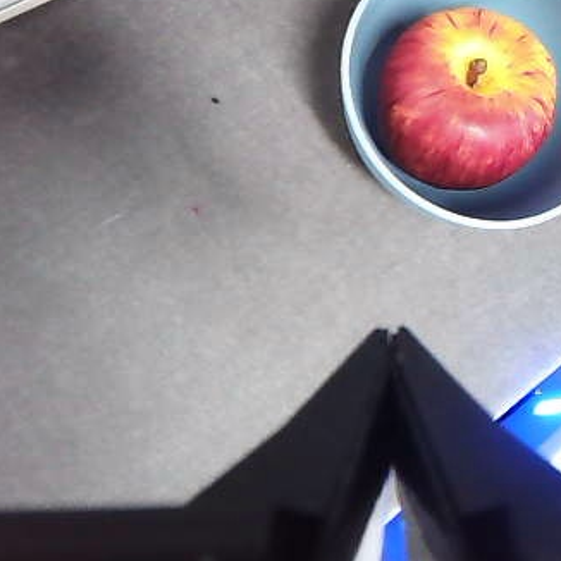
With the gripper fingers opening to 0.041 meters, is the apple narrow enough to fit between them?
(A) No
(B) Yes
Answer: A
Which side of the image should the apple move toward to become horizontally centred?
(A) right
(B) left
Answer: B
